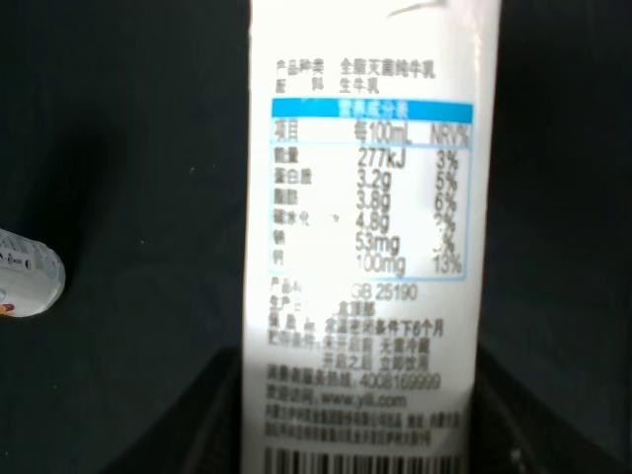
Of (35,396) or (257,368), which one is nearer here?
(257,368)

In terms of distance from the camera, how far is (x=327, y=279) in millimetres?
86

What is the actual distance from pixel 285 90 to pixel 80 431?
0.344 metres

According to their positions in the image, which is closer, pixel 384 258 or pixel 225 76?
pixel 384 258

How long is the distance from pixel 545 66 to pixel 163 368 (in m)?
0.312

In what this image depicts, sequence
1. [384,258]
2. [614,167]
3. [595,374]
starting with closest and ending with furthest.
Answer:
[384,258] < [595,374] < [614,167]

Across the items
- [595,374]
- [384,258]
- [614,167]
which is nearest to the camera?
[384,258]

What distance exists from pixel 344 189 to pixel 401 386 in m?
0.029

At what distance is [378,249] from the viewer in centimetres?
8.5

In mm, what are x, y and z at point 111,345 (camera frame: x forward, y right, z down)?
(377, -132, 65)

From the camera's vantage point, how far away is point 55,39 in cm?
42.3

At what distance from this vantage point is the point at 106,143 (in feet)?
1.328

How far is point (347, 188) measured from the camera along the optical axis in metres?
0.085

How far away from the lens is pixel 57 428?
37.0 cm

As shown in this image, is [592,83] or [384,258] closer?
[384,258]

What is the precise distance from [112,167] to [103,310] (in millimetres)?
95

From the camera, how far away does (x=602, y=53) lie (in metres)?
0.394

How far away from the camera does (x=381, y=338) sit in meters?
0.085

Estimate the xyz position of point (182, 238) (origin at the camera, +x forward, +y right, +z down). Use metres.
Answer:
(0.388, -0.090, -0.001)

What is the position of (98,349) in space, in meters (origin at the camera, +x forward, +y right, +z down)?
(0.378, -0.140, 0.068)

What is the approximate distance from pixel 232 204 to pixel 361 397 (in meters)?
0.315

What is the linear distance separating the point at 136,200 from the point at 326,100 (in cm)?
33.4

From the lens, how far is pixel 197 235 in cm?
38.8
